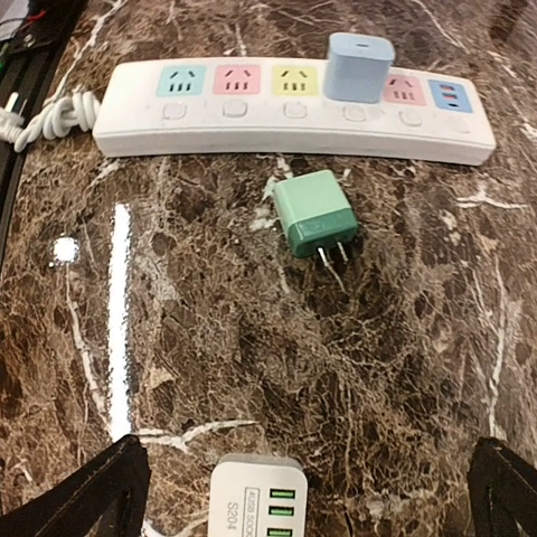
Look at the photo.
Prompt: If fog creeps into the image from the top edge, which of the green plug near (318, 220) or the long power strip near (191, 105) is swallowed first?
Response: the long power strip

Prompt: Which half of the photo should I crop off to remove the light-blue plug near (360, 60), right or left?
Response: right

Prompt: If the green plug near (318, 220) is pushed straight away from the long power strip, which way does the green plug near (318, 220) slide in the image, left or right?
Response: right

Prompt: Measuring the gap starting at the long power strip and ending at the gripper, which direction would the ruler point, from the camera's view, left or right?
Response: right

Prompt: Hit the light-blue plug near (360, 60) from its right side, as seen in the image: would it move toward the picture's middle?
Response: yes

